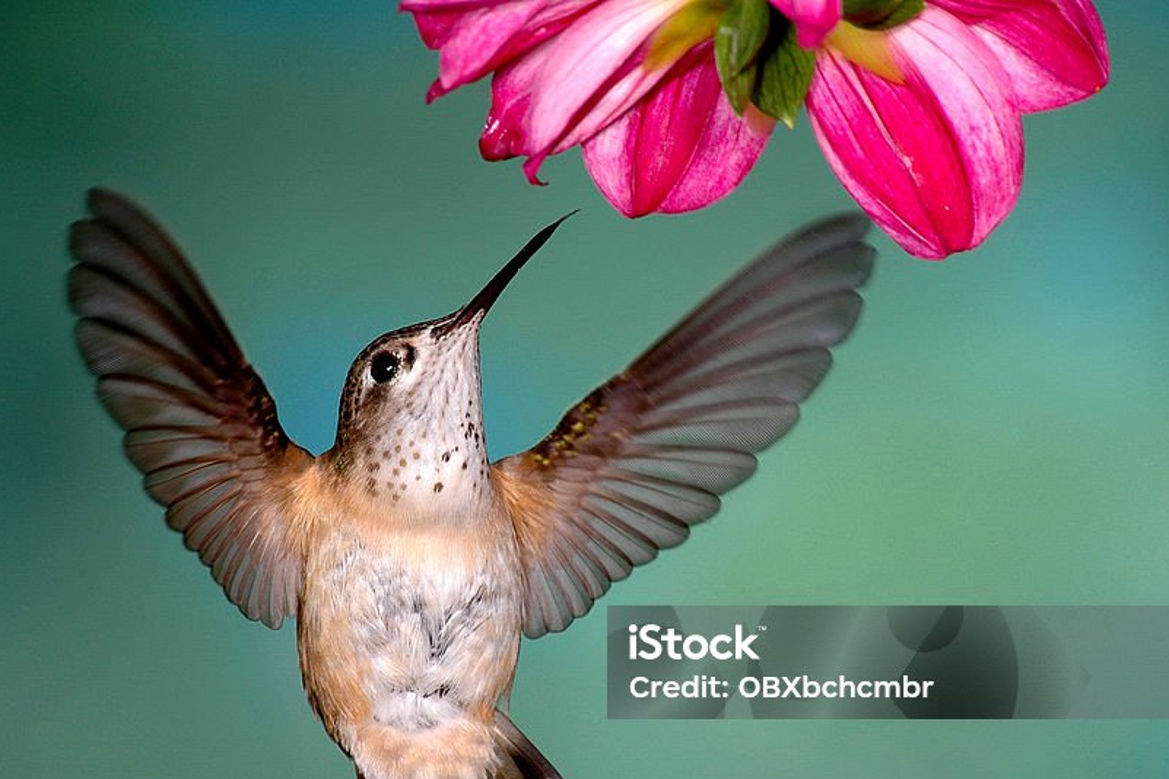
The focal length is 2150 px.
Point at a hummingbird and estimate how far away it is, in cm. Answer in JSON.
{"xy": [445, 511], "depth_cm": 25.2}
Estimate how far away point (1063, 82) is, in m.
0.225
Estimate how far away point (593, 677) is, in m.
0.285
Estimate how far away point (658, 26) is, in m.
0.216
